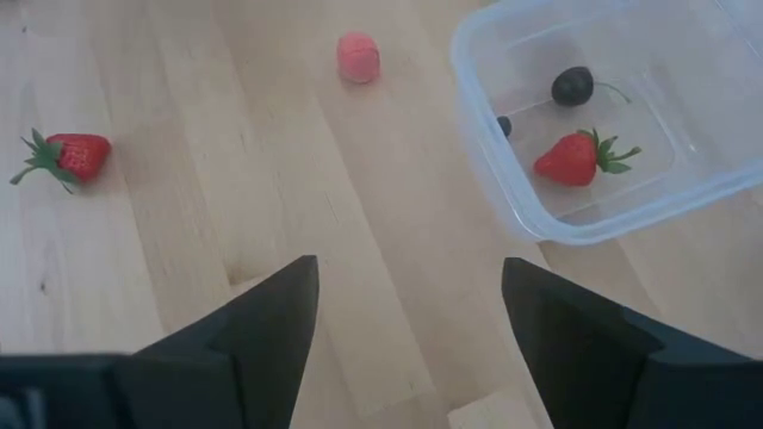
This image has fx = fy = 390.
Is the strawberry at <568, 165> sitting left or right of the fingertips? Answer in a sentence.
Compared with the jaws, the strawberry at <568, 165> is off to the right.
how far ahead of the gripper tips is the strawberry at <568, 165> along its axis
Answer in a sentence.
Along the gripper's pointing direction, the strawberry at <568, 165> lies ahead of the fingertips by 141 millimeters.
